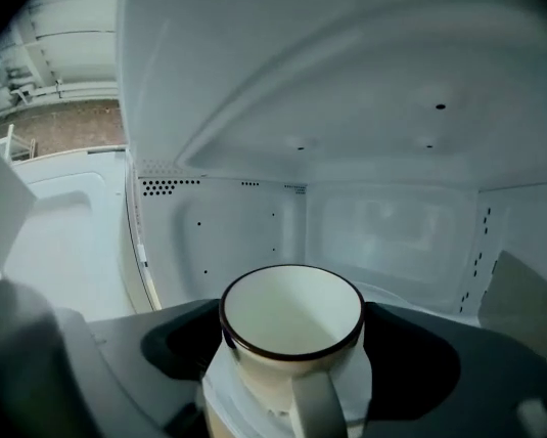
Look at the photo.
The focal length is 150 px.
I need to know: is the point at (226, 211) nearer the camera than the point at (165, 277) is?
no
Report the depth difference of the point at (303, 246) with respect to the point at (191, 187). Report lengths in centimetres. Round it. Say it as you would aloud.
fourteen centimetres
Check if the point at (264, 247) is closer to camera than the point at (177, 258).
no
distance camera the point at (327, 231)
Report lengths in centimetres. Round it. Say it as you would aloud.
twenty-eight centimetres
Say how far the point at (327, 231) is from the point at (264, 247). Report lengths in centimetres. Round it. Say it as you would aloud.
twelve centimetres
